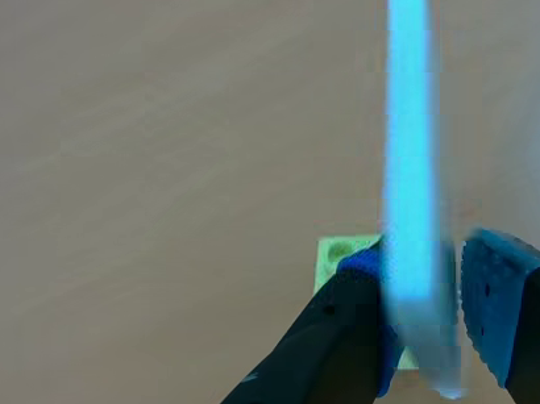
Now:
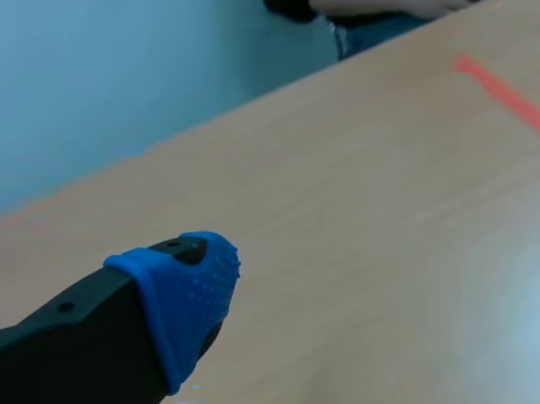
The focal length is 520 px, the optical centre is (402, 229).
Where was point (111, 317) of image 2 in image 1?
on the gripper
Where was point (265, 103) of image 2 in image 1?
out of view
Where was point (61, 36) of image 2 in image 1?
out of view
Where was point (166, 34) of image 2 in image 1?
out of view
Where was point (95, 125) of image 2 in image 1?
out of view
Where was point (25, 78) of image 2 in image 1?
out of view
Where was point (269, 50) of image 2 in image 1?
out of view
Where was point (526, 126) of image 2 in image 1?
out of view
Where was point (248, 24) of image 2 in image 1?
out of view
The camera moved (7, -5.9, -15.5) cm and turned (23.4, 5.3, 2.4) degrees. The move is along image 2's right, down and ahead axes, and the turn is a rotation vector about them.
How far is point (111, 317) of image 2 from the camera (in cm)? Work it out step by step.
Match in image 1: it moves with the camera, so can't triangulate
Depth ≈ 7.9 cm
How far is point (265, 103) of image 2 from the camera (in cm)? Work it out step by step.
Match in image 1: out of view, so can't triangulate
Depth ≈ 56.9 cm
